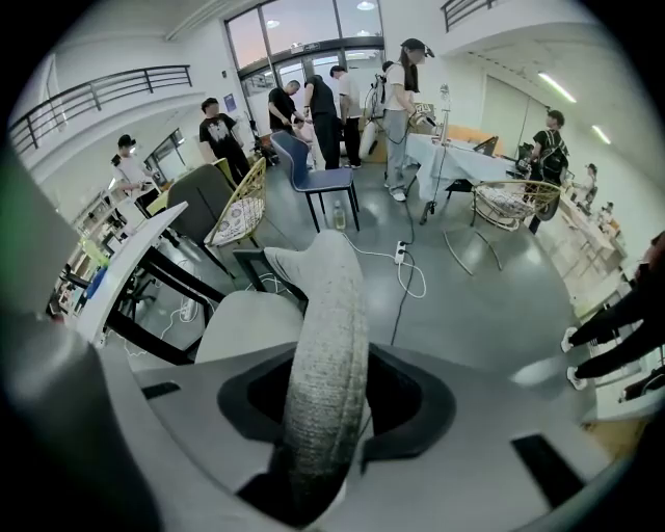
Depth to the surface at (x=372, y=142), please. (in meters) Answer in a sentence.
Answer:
The surface at (x=372, y=142) sits 1.365 m from the camera.
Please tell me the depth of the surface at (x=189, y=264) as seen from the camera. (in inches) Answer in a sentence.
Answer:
The surface at (x=189, y=264) appears at a camera distance of 55.2 in.
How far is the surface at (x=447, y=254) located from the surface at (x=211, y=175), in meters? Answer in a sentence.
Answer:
The distance separating the surface at (x=447, y=254) and the surface at (x=211, y=175) is roughly 1.639 m.
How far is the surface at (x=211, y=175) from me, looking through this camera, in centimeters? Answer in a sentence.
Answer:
The range from the camera to the surface at (x=211, y=175) is 67.5 cm.
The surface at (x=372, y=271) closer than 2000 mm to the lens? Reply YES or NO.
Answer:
YES
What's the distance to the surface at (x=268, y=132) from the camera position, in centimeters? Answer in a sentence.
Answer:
Relative to the camera, the surface at (x=268, y=132) sits at a depth of 323.0 cm.
